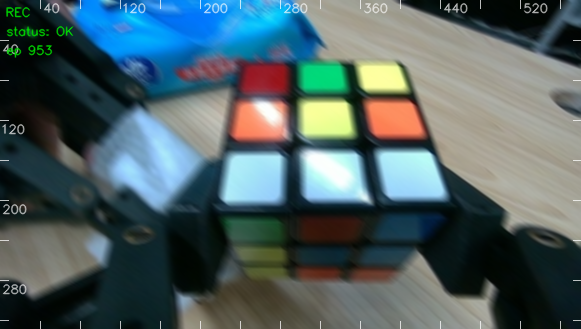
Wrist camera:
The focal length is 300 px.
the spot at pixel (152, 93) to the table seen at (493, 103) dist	12.8 inches
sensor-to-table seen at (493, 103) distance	11.6 inches
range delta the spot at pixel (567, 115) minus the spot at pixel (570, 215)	3.1 inches
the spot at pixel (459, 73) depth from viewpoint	13.0 inches
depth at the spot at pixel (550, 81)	12.8 inches
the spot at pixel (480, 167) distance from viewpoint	9.3 inches
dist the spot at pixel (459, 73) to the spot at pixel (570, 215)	7.2 inches
